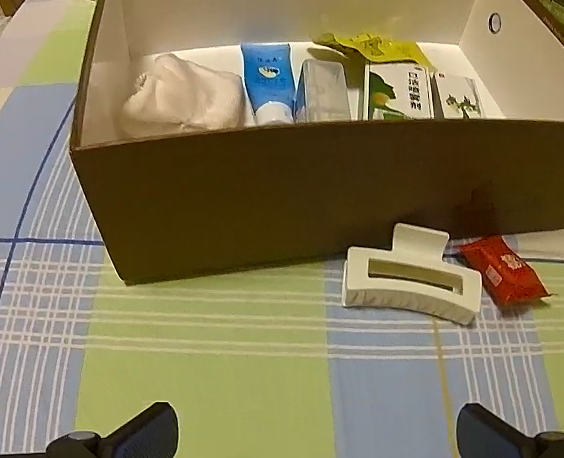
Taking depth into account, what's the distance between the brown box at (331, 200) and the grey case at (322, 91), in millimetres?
I get 103 millimetres.
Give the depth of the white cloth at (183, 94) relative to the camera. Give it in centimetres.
34.5 centimetres.
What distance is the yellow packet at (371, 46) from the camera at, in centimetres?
The yellow packet at (371, 46) sits about 42.1 centimetres away.
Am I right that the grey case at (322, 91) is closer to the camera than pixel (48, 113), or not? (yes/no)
yes
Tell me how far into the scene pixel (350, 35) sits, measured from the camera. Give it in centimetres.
Roughly 46.9 centimetres from the viewpoint.
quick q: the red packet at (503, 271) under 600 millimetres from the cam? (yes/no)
yes
